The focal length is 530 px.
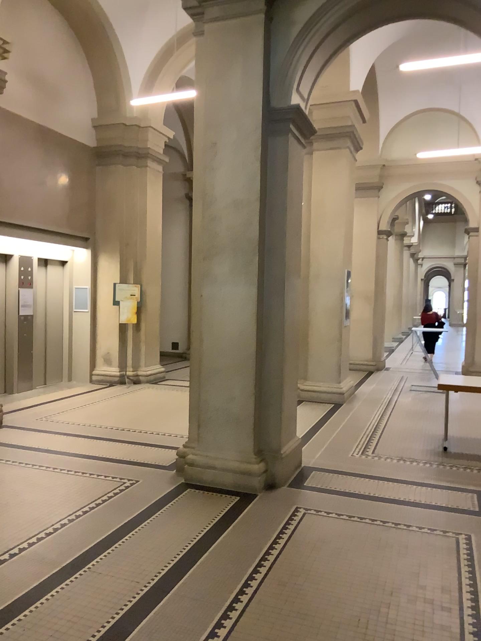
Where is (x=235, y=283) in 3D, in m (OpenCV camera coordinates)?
(-0.03, -0.26, 4.51)

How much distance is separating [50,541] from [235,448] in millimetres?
1666

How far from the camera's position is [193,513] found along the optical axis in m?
3.89

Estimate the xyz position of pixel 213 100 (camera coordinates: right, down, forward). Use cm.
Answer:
(-23, -183, 457)

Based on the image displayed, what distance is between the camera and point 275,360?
180 inches

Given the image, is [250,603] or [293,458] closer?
[250,603]

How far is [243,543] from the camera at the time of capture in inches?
135

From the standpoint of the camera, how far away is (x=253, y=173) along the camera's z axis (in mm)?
4434

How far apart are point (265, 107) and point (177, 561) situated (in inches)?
138

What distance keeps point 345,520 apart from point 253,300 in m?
1.84

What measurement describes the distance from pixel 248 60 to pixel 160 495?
11.9ft

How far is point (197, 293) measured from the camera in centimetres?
470

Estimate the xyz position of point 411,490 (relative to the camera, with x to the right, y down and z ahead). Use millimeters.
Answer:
(1418, 1468, 4410)

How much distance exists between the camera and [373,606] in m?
2.79

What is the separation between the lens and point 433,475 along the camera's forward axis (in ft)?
15.5

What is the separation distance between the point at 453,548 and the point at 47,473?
3.25 meters

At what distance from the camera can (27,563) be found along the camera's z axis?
3.12m

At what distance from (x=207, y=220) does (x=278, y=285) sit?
0.83 m

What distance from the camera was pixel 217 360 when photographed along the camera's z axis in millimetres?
4609

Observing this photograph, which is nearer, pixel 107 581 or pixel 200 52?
pixel 107 581
